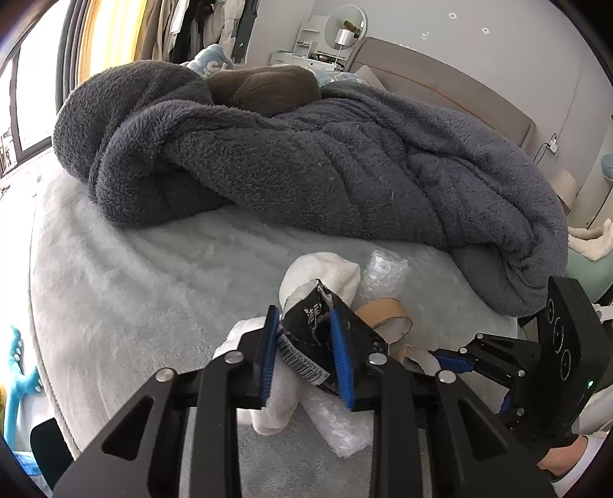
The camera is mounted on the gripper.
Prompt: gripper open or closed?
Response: It's partly open, with the two fingertips apart.

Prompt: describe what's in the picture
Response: A gripper with blue-tipped fingers reaches over a grey bed toward a pile of white, clear plastic, tan and black items, with a bunched dark grey blanket behind and clothes hanging in the background.

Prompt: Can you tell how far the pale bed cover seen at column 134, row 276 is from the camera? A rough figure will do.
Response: Around 163 mm.

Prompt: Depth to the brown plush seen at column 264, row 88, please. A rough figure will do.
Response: Around 287 mm.

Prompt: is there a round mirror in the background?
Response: Yes, near the top.

